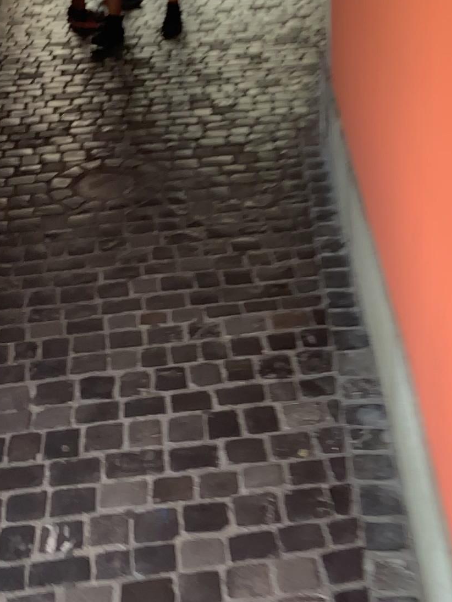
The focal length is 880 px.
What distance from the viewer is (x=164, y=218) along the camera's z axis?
9.83 feet

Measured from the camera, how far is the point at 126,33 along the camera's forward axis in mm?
4906

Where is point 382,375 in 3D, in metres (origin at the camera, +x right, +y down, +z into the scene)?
(0.38, 0.18, 2.16)

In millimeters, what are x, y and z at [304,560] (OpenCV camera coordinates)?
(156, 516, 1785)

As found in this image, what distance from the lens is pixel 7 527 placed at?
1.89 m

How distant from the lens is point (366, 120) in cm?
234

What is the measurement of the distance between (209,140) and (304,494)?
1963mm

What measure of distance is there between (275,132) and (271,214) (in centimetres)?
74

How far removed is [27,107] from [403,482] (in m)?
2.76

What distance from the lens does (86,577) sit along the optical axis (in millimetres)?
1773

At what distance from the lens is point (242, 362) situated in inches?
91.7

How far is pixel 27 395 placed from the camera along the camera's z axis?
7.39ft

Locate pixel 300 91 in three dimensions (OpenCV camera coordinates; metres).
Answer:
(0.34, -0.97, 4.04)

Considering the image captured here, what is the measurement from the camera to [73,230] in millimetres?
2953

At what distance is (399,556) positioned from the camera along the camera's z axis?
178 cm

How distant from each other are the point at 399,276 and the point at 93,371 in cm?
85

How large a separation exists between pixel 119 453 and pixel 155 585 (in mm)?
395
